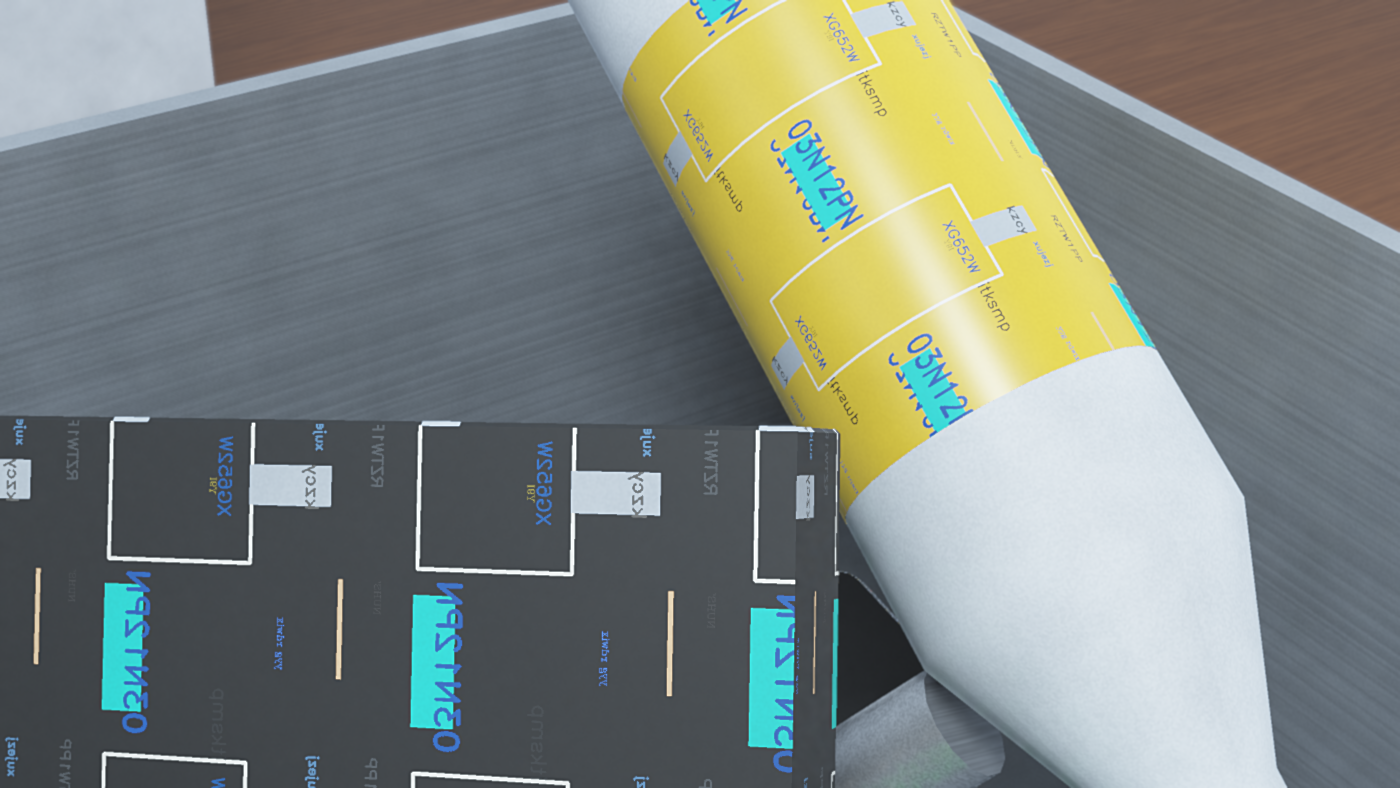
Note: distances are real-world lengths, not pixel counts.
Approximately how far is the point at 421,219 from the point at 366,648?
22.7cm

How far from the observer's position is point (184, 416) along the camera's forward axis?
60.1cm

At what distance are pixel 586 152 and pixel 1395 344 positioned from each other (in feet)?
0.782

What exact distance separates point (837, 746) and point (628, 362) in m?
0.223

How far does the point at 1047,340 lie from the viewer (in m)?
0.448

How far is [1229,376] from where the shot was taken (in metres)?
0.559

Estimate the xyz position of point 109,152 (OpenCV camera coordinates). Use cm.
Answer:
(-14.7, -6.0, 55.3)

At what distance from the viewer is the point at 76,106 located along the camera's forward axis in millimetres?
1987

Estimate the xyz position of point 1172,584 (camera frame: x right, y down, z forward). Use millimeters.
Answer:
(93, 37, 437)

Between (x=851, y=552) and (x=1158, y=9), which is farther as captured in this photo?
(x=1158, y=9)

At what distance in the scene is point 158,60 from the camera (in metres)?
2.012

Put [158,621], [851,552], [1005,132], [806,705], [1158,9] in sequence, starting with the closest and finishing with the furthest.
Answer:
1. [806,705]
2. [158,621]
3. [1005,132]
4. [851,552]
5. [1158,9]

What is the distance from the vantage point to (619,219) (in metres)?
0.657

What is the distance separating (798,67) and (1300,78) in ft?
7.183

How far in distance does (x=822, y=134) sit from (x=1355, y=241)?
13.5 centimetres

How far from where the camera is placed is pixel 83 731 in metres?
0.427

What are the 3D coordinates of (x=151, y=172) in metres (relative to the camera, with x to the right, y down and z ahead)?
(-0.139, -0.056, 0.563)

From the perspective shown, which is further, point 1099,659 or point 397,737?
point 1099,659

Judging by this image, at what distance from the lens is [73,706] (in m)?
0.428

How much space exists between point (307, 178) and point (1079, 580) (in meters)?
0.254

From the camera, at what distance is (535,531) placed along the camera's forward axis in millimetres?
401

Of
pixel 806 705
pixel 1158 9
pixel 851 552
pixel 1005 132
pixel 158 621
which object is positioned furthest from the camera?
pixel 1158 9

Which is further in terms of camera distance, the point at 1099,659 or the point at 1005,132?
the point at 1005,132
